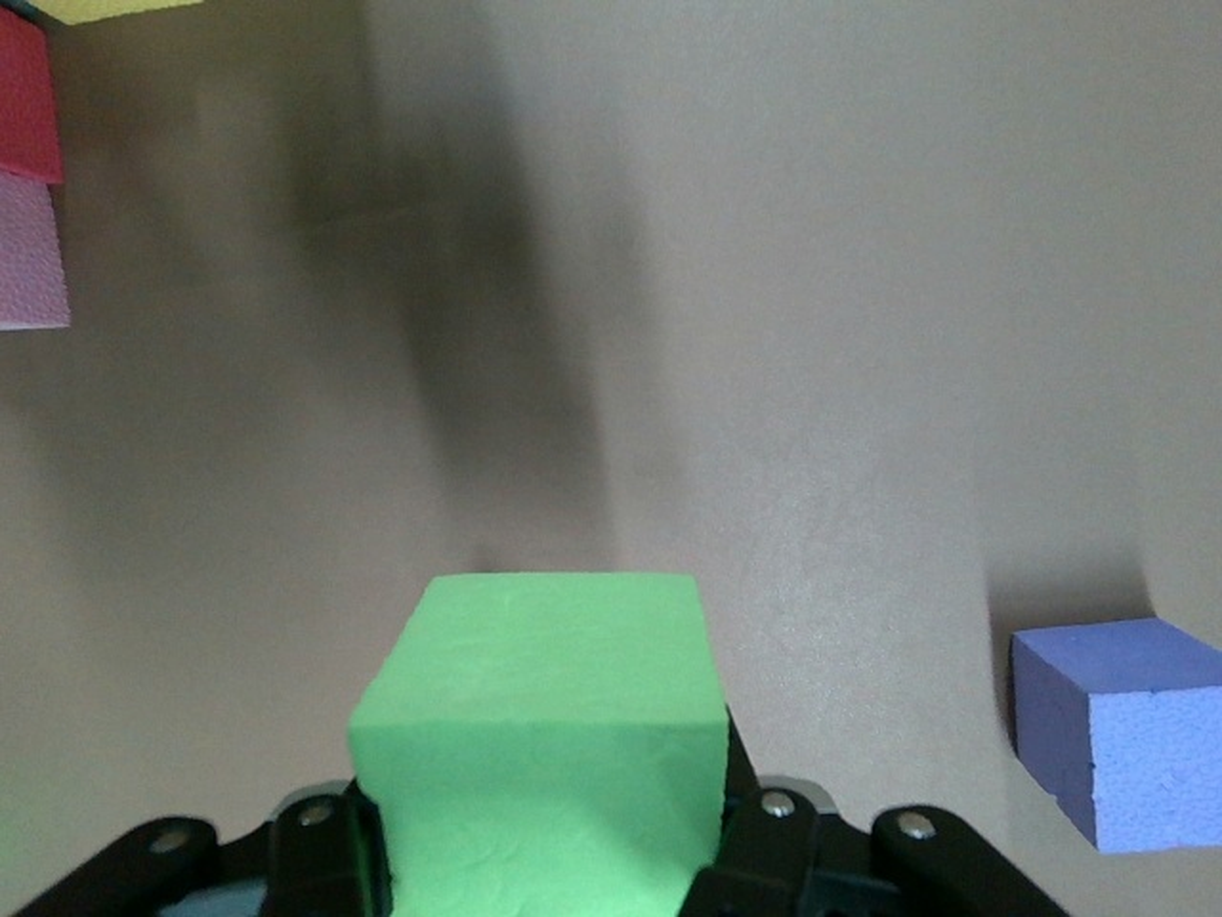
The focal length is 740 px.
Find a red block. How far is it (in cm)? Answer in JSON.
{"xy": [31, 161], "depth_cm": 29.1}
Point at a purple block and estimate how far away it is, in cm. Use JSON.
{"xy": [1117, 702], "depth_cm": 24.4}
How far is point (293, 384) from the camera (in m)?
0.312
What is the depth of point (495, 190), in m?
0.296
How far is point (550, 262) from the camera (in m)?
0.298
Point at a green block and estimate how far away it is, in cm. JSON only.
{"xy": [541, 726], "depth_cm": 11.2}
